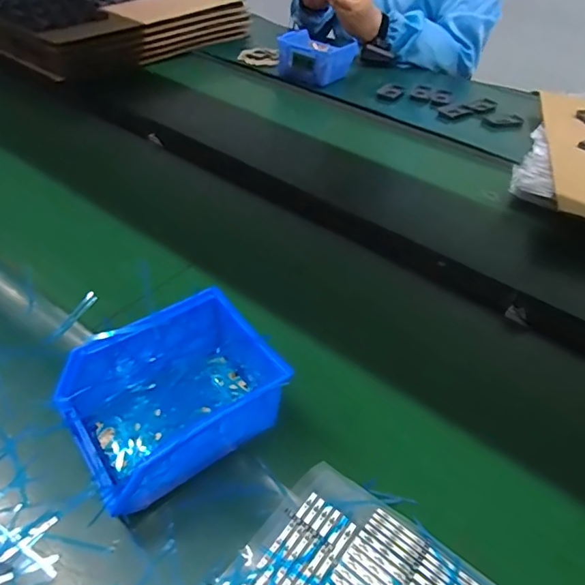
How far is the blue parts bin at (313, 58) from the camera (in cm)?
97.3
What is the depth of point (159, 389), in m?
0.318
